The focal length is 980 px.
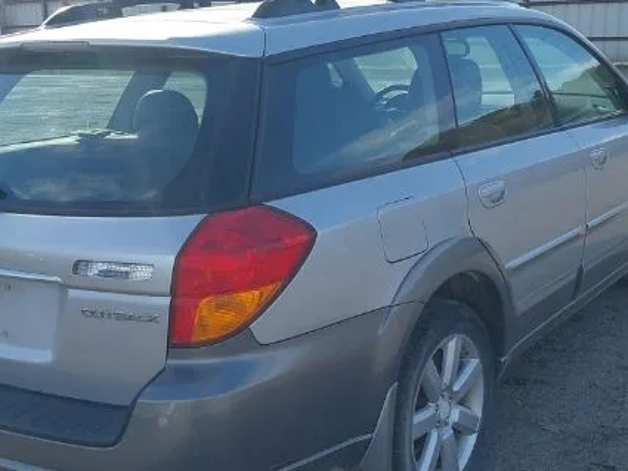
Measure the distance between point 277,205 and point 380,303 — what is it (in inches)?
19.3

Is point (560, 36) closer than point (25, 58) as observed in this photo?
No

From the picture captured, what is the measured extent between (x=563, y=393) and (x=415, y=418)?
1368 mm

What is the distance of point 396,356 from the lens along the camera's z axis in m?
3.14

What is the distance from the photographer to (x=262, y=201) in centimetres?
283

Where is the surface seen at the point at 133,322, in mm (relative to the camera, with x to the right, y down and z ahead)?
(-500, 242, 2710)

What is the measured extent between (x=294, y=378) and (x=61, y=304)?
708 mm

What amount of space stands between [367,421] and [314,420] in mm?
259

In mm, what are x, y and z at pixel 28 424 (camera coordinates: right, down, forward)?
(-828, 550, 2832)

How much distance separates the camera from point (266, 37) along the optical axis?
315 cm

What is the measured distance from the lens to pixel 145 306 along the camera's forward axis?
269 centimetres

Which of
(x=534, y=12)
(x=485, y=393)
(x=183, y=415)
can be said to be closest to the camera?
(x=183, y=415)

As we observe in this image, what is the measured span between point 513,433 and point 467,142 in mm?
1283

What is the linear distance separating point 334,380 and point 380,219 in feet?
1.78

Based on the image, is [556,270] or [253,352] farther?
[556,270]

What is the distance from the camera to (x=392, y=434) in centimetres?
321

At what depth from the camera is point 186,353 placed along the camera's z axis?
106 inches

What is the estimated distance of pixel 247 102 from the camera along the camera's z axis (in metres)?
2.94

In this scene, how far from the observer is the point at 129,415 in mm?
2717

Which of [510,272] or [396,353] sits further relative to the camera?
[510,272]

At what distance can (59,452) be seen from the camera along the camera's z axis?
2.76 meters

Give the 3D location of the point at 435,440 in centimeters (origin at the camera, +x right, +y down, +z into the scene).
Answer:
(44, 74, 351)

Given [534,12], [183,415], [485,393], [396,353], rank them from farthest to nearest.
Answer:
[534,12], [485,393], [396,353], [183,415]
